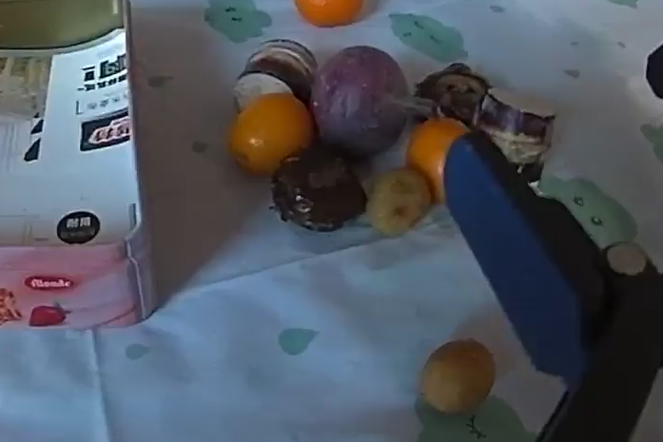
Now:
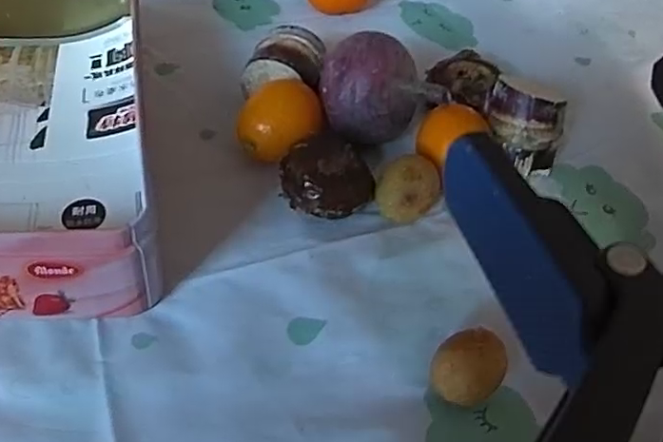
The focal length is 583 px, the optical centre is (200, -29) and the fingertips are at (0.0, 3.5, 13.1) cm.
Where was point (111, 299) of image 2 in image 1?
[106, 311]
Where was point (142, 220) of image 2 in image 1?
[137, 233]
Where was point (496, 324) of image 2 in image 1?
[487, 332]
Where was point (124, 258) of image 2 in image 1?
[118, 270]
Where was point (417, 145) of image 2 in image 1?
[407, 158]
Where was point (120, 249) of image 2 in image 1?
[115, 262]
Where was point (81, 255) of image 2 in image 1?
[76, 267]
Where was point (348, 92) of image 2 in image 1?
[339, 106]
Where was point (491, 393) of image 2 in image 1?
[480, 401]
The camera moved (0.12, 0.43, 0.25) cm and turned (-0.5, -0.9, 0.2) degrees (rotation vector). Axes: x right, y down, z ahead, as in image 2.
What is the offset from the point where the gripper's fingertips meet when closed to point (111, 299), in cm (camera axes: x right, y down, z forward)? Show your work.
In image 1: (106, 311)
Lens distortion: too large to triangulate
Estimated depth ~ 17.6 cm
Right of the camera ~ -3.1 cm
Down from the camera ~ 11.3 cm
Offset = (right, down, depth) - fingertips = (-3.1, 11.3, 17.6) - (0.0, 3.5, 13.1) = (-3.1, 7.8, 4.5) cm
Between the fingers? no
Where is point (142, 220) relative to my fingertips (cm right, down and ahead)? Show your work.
In image 1: (137, 233)
Lens distortion: too large to triangulate
Estimated depth ~ 17.0 cm
Right of the camera ~ -1.8 cm
Down from the camera ~ 7.8 cm
Offset = (right, down, depth) - fingertips = (-1.8, 7.8, 17.0) - (0.0, 3.5, 13.1) = (-1.8, 4.3, 3.9) cm
Between the fingers? no
